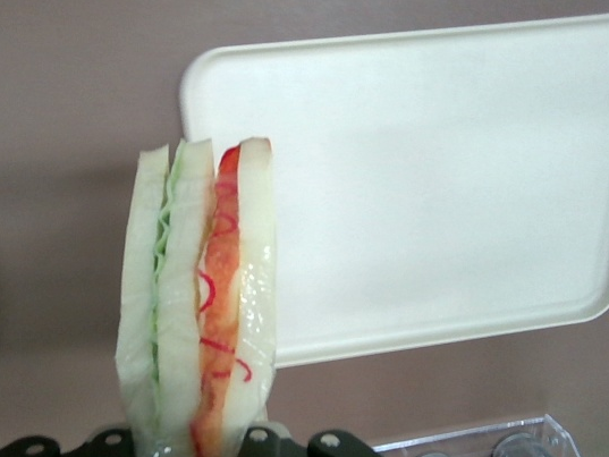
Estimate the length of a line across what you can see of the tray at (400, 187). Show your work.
Actual size ≈ 26.9 cm
Edges: (395, 33), (423, 346)
Apparent size = √((423 − 395)² + (346 − 33)²) = 314 px
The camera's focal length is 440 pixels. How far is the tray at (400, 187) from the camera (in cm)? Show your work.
Distance from the camera = focal length × actual size ÷ apparent size = 440 × 26.9 ÷ 314 = 37.7 cm
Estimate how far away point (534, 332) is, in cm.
42.3
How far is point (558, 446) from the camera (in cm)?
47.1
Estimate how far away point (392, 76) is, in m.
0.332
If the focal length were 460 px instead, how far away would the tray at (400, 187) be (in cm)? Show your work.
Distance from the camera = focal length × actual size ÷ apparent size = 460 × 26.9 ÷ 314 = 39.4 cm
